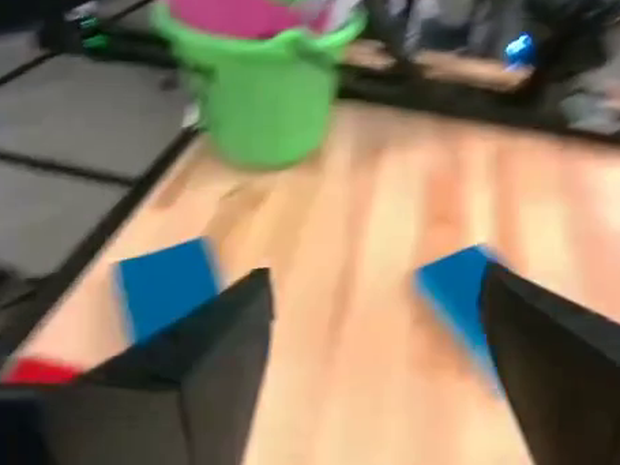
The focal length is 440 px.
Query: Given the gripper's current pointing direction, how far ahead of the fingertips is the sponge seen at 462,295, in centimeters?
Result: That'd be 17.7 centimeters.
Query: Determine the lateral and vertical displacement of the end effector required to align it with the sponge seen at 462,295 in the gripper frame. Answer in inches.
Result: Move 2.9 inches right and 4.2 inches down.
